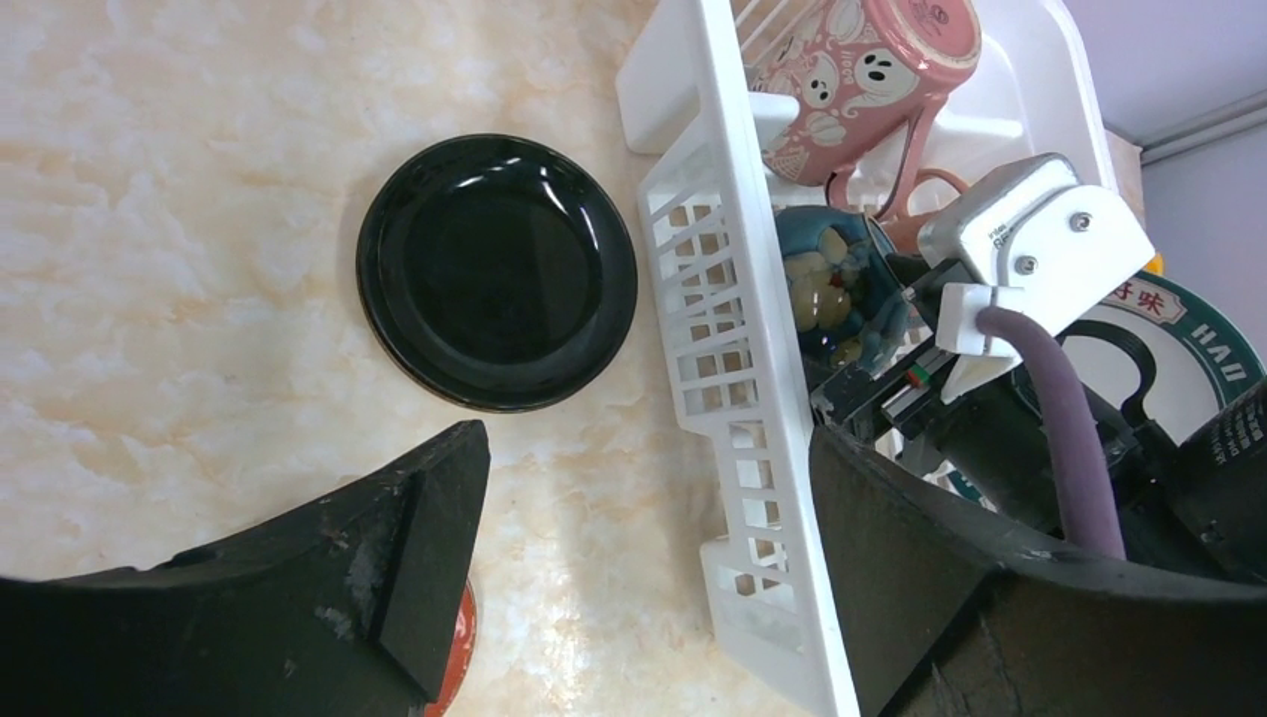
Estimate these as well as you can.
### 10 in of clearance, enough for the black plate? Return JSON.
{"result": true}

